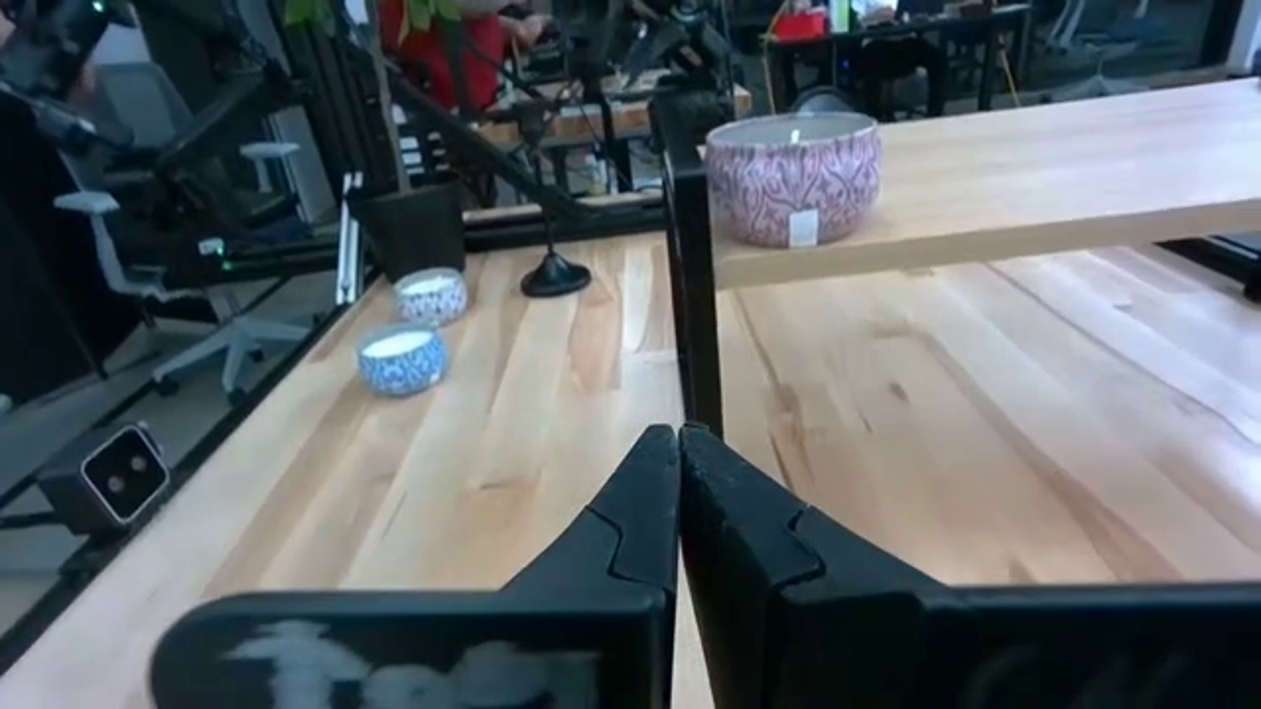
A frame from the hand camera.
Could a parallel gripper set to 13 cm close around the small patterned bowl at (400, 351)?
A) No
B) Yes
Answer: B
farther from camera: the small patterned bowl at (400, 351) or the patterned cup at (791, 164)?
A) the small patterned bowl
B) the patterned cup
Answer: A
